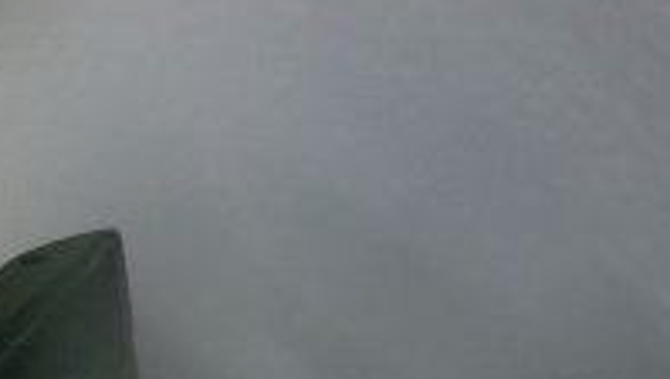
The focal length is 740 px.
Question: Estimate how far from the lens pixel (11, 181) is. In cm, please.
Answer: 13.7

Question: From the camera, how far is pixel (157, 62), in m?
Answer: 0.139

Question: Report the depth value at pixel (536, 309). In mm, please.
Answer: 129

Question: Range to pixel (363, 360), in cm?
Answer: 13.0

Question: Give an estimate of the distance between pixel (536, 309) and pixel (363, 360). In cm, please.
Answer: 3.2

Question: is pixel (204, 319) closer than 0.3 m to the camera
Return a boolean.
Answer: true

